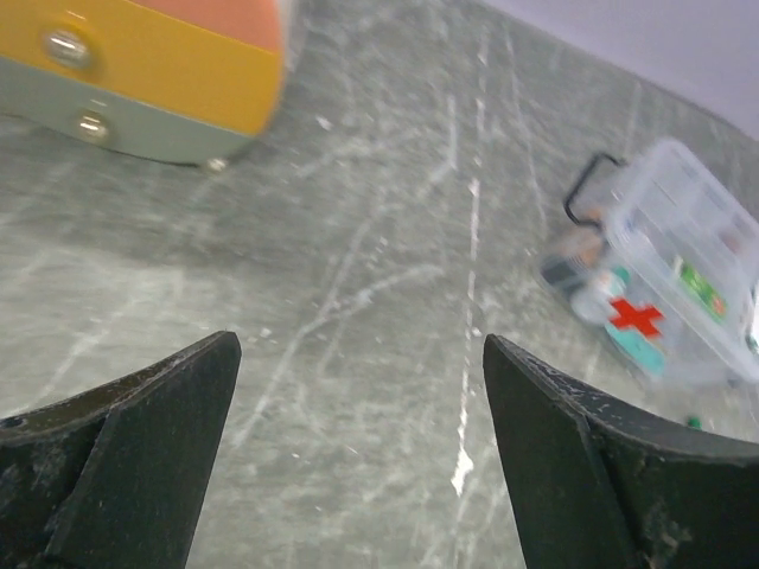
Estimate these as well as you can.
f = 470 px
- If the camera's axes are x forward, y right, z down, what are the coordinates of the red cross relative to the camera, in cm?
= (45.4, 26.0, 3.1)
